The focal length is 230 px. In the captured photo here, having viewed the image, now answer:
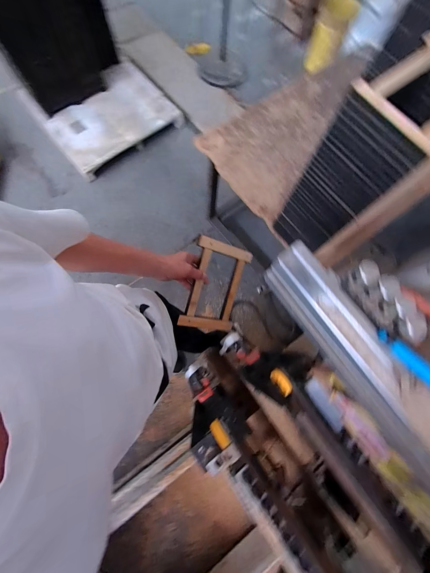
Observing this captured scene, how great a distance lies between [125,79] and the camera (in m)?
1.972

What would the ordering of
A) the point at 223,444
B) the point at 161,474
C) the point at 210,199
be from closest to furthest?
the point at 223,444
the point at 161,474
the point at 210,199

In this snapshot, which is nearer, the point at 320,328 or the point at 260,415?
the point at 320,328

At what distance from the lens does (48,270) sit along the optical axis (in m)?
0.238

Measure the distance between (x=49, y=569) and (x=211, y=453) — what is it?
1.257 ft

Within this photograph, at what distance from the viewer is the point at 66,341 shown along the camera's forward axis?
202mm

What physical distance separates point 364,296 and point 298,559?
0.617m

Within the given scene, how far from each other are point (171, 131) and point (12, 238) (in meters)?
2.102

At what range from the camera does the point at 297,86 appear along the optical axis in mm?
1102

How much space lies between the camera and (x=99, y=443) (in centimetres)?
23.2

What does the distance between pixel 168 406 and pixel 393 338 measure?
1.383 meters

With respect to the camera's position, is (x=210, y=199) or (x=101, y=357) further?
(x=210, y=199)

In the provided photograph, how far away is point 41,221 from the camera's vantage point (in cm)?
27.0

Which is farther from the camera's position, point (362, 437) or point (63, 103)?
point (63, 103)

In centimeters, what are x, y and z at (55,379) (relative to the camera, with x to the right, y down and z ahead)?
(-12.4, 7.2, 18.2)

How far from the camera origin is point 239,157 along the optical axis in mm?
991

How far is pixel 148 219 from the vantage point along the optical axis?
1752 millimetres

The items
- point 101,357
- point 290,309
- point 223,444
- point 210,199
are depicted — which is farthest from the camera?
point 210,199

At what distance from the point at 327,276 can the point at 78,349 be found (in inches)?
10.28

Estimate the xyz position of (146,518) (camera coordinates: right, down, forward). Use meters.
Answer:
(-0.360, 1.220, 1.234)

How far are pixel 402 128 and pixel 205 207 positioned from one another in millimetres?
1384

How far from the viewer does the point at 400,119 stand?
39.7 cm

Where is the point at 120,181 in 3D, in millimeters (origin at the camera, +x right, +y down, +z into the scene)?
(-735, -813, 1815)
